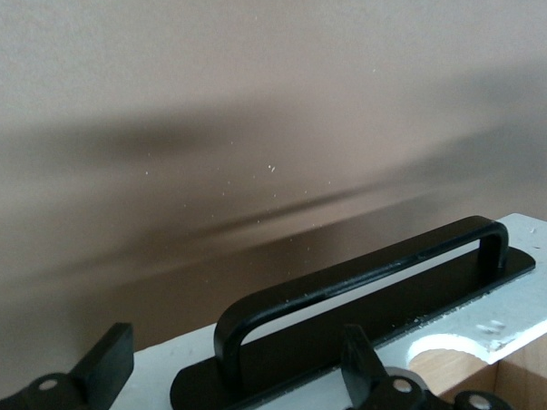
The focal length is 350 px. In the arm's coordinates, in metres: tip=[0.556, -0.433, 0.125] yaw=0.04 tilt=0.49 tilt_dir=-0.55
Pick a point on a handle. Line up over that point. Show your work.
Handle: at (273, 303)
Where the gripper would land: (177, 226)
Offset right in the image: about 0.012 m
Offset up in the image: about 0.021 m (as if seen from straight overhead; perspective puts the point's pixel below the landing spot)
Image right, in the arm's axes = (cos(yaw), sin(yaw)) = (cos(0.04), sin(0.04)) = (0.999, 0.040)
Image up, in the arm's axes = (-sin(yaw), cos(yaw)) = (-0.040, 0.999)
Move = offset right * image right + offset up * image up = 0.012 * (0.999, 0.040) + 0.021 * (-0.040, 0.999) = (0.011, 0.021) m
Goal = tip + move = (0.556, -0.433) + (0.011, 0.021) = (0.567, -0.412) m
Distance to move = sqrt(0.011^2 + 0.021^2) = 0.024 m
Lined up before moving (within 0.02 m)? 0.024 >= 0.02, so no
